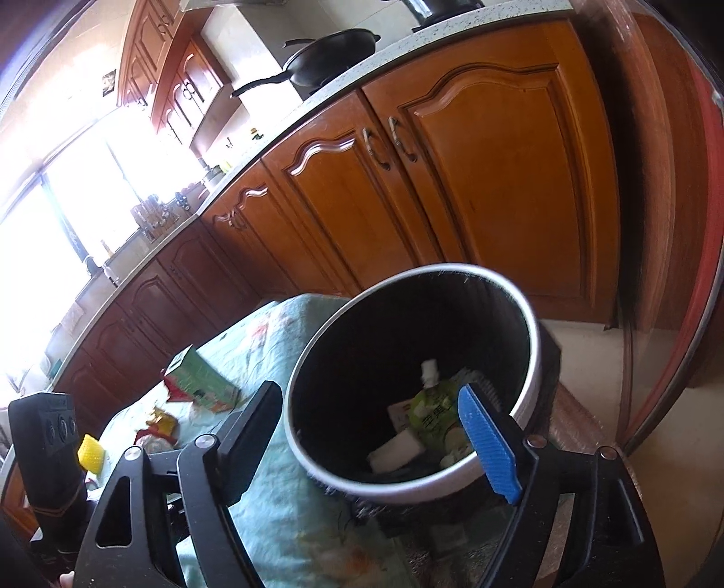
> Tell me the distance from the camera to the bin located at (529, 335).
Approx. 0.159m.
> The point at (166, 346) is how far from the camera?
Approx. 1.314m.
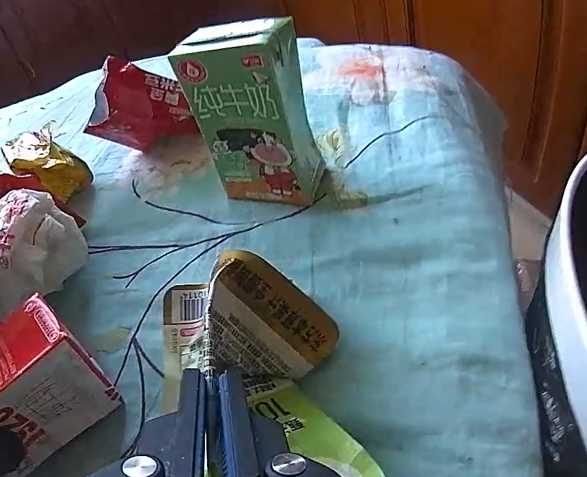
> Tell me the distance from the camera to the green spouted pouch located at (267, 344).
Approx. 0.138m.
> The point at (1, 15) is how far from the camera?
Approx. 1.036m.
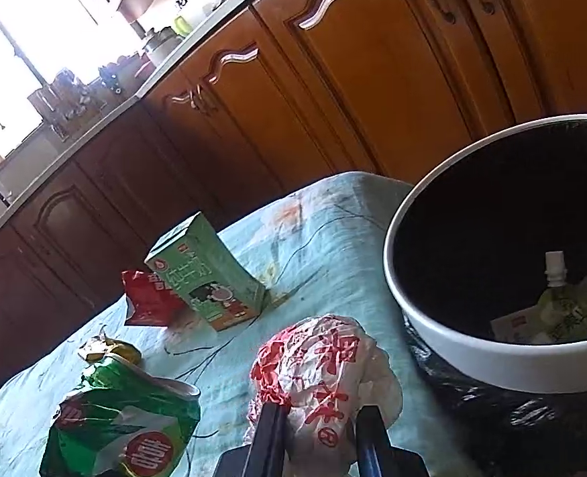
> Tell me the distance from the camera to the point at (403, 437).
Approx. 0.162m.
> The trash bin located at (563, 365) is how far from the camera?
Approx. 0.126m.
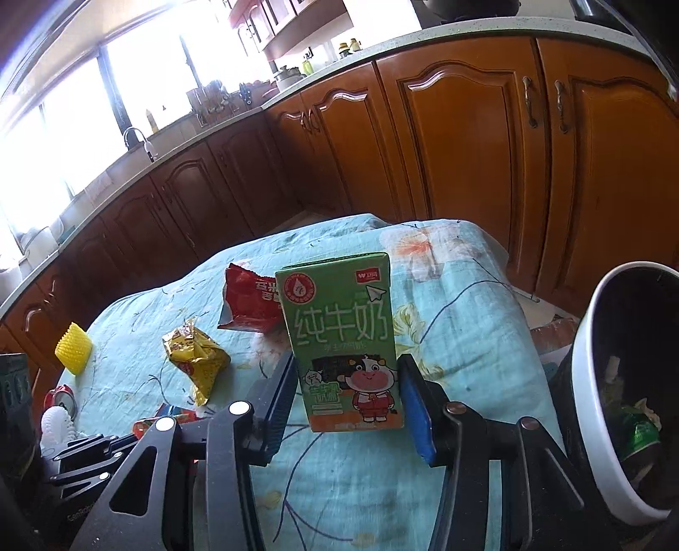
> Tell me the distance from the camera to the point at (323, 504).
Approx. 0.109m.
> The green milk box located at (346, 339) is how far from the camera?
Approx. 0.106m.
